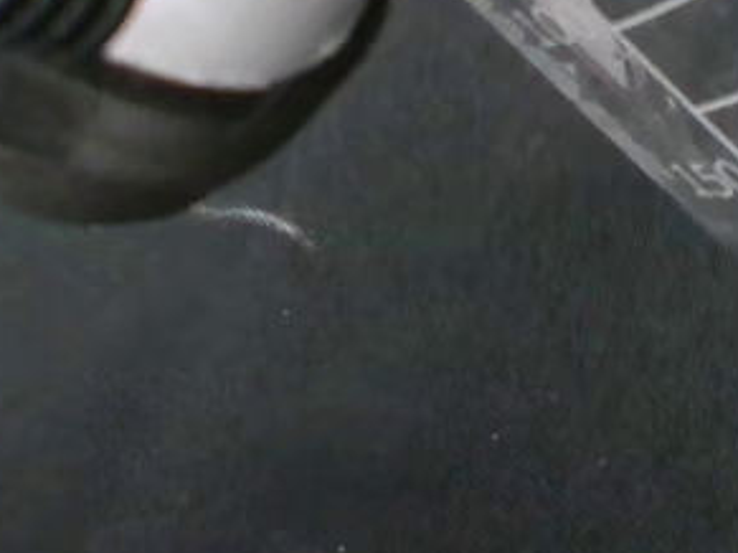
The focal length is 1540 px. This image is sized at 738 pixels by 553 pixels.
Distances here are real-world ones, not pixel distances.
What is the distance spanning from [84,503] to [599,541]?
7.6cm

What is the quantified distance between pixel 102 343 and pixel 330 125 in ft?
0.14

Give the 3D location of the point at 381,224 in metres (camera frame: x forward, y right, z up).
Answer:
(0.194, 0.002, 0.007)

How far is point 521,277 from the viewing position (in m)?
0.17

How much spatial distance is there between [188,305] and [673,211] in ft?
0.24

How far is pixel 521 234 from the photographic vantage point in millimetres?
178

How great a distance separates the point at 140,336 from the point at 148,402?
0.01m

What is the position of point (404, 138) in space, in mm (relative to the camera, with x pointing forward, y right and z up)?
(202, 5, 18)

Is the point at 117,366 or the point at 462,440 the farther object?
the point at 117,366

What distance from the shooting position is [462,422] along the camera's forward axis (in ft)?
0.55

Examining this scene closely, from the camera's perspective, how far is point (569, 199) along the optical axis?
0.18 meters

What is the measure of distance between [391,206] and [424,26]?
3.2cm

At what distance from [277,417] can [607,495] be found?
0.05m

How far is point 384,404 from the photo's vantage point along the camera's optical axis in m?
0.17

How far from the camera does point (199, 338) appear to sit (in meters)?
0.20

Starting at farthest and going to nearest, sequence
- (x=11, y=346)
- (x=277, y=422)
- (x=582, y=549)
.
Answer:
(x=11, y=346) → (x=277, y=422) → (x=582, y=549)

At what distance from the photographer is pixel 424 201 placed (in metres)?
0.19

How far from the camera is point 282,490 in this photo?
0.581ft

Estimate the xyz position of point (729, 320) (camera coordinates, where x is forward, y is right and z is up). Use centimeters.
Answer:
(15.2, 3.5, -0.4)

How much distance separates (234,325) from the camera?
0.20m

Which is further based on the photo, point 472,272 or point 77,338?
point 77,338

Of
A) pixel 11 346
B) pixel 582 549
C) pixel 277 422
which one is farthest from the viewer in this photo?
pixel 11 346
